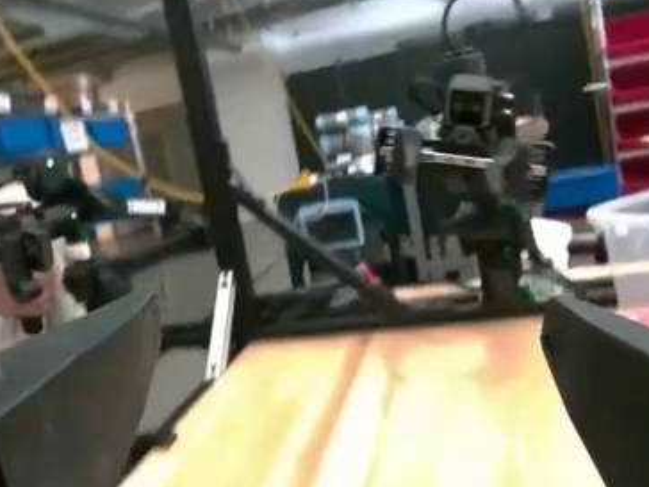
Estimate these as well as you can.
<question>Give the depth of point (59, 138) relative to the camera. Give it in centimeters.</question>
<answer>Maybe 378.2 cm.</answer>
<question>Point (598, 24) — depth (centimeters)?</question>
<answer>Approximately 436.7 cm.</answer>
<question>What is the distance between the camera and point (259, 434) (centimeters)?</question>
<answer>Depth: 56.8 cm.</answer>
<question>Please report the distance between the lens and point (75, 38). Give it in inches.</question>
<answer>That's 180.8 in.</answer>
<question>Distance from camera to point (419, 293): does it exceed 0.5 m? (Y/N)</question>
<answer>Y</answer>
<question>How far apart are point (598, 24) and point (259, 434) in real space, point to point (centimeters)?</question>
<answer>Straight line: 475.6 cm.</answer>
